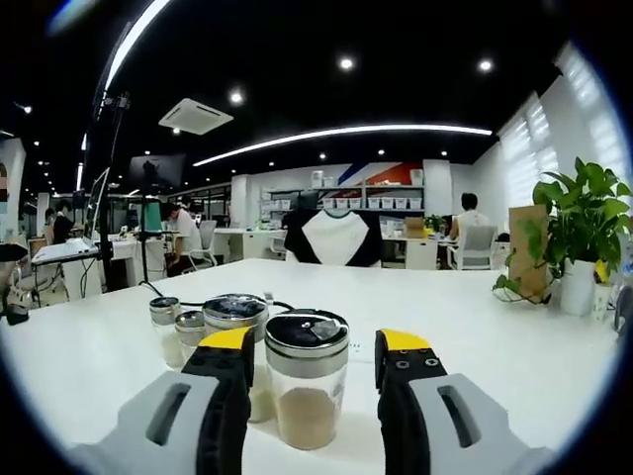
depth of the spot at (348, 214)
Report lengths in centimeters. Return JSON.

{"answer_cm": 104.4}

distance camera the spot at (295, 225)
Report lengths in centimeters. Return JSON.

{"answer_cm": 103.1}

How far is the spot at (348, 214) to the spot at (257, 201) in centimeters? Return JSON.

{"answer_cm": 492.1}

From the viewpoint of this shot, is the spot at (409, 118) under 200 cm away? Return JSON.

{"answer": false}

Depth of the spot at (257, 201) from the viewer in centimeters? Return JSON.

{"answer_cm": 556.7}

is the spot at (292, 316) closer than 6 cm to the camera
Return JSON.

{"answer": false}

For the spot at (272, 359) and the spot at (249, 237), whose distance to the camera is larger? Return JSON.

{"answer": "spot at (249, 237)"}

